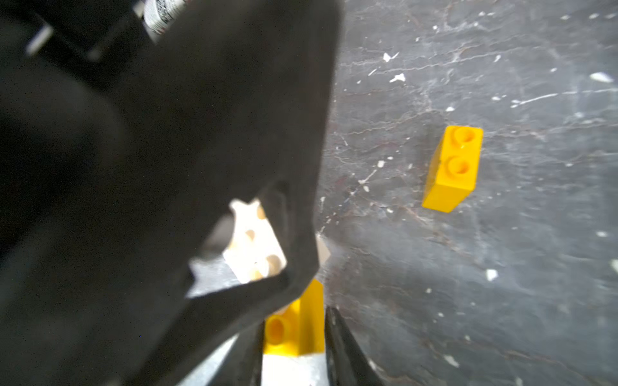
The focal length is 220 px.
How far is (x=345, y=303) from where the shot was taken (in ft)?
0.448

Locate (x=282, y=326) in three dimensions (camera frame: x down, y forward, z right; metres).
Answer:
(0.049, 0.084, -0.006)

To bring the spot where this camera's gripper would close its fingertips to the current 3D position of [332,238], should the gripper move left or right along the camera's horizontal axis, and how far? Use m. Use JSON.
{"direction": "right", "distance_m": 0.024}

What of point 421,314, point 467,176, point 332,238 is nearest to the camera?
point 467,176

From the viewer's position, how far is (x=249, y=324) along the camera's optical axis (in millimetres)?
57

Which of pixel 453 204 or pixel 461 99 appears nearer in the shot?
pixel 453 204

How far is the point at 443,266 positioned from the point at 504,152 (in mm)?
77

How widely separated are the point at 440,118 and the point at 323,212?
0.104m

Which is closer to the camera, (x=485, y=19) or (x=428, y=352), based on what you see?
(x=428, y=352)

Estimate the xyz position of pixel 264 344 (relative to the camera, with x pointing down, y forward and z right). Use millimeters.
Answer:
(54, 83, -13)

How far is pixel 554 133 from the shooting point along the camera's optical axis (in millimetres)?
129

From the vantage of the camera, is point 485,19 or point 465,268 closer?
point 465,268

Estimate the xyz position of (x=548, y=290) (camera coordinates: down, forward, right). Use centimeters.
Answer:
(4.6, 10.9, 12.7)

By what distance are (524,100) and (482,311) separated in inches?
5.03

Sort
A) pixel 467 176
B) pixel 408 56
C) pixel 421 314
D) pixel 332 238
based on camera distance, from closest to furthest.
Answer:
1. pixel 467 176
2. pixel 421 314
3. pixel 332 238
4. pixel 408 56

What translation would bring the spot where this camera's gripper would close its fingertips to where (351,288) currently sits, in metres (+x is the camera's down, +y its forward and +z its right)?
(0.006, 0.043, 0.034)

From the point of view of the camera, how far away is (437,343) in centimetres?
11.6

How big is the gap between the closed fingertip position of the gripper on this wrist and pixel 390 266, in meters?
0.070

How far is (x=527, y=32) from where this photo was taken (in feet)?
0.503

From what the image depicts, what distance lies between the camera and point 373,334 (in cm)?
12.6

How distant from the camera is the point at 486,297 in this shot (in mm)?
116

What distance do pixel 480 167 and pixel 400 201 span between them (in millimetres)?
51

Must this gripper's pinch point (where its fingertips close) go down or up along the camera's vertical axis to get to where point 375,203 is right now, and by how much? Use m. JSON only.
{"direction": "up", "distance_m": 0.044}

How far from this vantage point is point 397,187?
149mm

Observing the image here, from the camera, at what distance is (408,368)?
0.117 m

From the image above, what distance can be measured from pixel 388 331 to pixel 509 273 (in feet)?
0.231

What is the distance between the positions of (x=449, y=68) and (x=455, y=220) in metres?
0.111
